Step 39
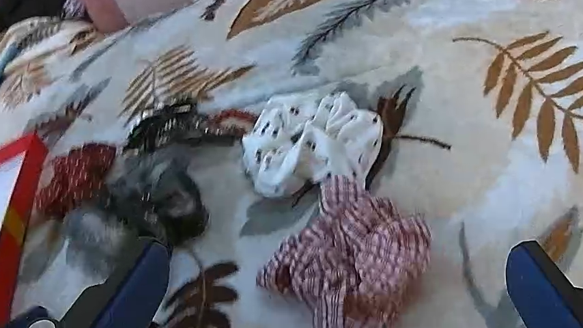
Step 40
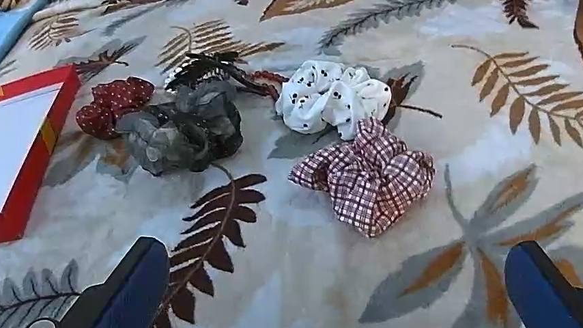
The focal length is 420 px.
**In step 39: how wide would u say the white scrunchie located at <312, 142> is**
91 millimeters

